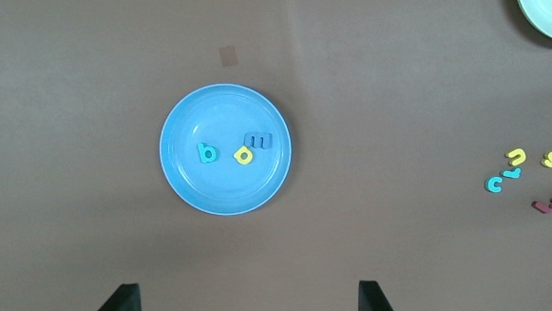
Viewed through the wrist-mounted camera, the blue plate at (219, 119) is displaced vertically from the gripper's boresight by 73 mm up.
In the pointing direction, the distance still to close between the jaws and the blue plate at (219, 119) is 411 mm.
